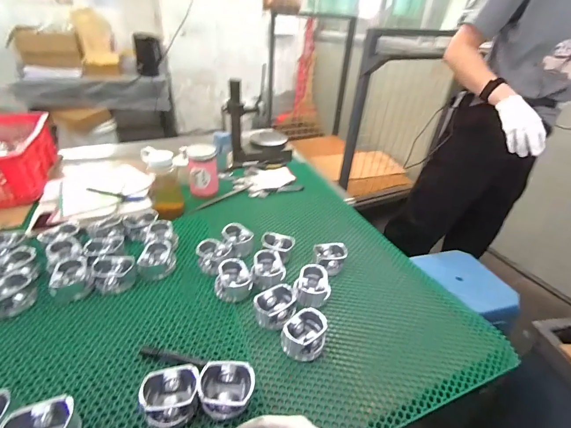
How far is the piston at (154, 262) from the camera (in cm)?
66.4
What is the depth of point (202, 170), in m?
0.89
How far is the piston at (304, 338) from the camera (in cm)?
53.1
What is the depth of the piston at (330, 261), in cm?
71.7
